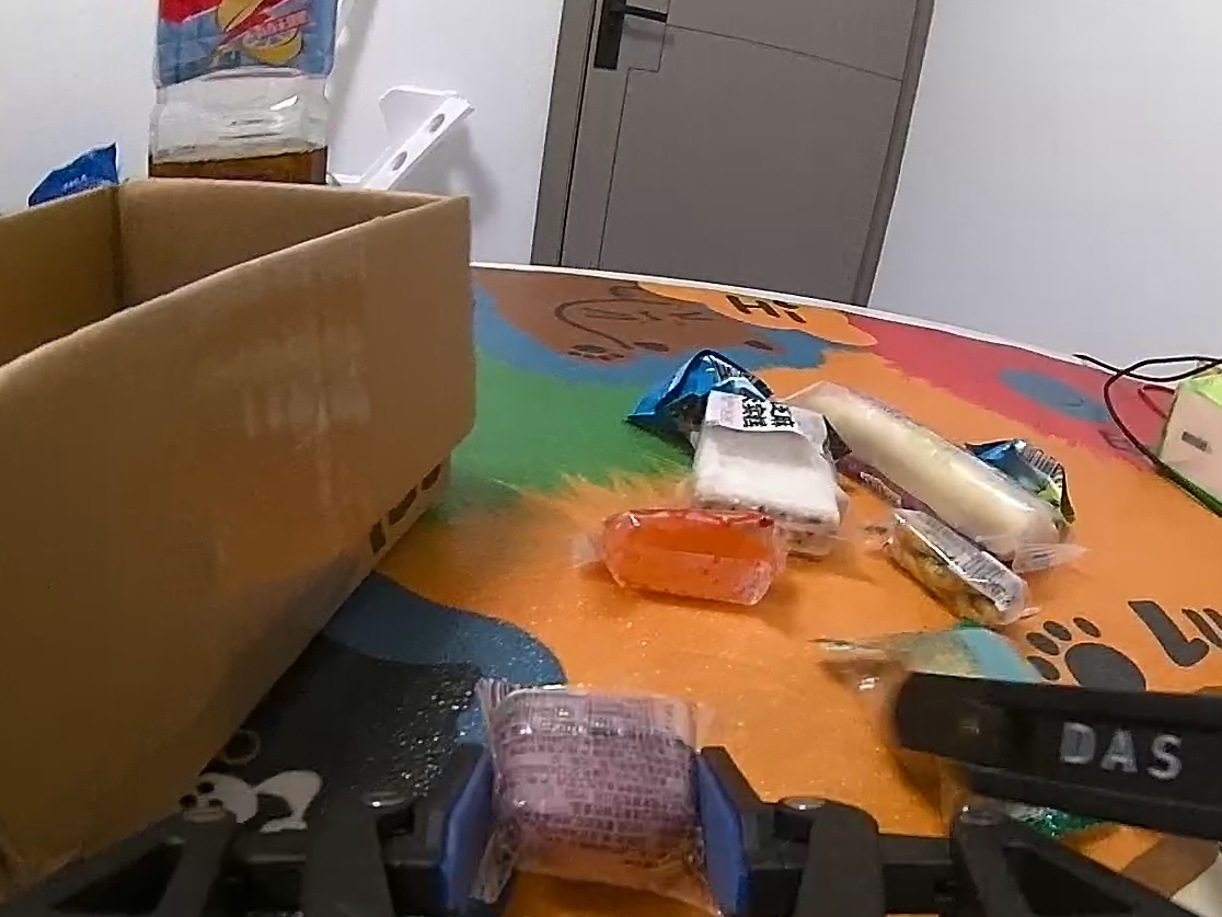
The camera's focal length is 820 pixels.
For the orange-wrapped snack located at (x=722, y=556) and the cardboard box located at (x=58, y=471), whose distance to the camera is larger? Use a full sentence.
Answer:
Between the orange-wrapped snack located at (x=722, y=556) and the cardboard box located at (x=58, y=471), the object deeper in the scene is the orange-wrapped snack.
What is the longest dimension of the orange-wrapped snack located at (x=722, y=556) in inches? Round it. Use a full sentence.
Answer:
End to end, the orange-wrapped snack located at (x=722, y=556) spans about 2 inches.
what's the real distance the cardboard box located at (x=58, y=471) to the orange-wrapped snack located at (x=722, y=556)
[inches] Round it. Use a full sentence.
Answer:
As the crow flies, the cardboard box located at (x=58, y=471) to the orange-wrapped snack located at (x=722, y=556) is 7 inches.
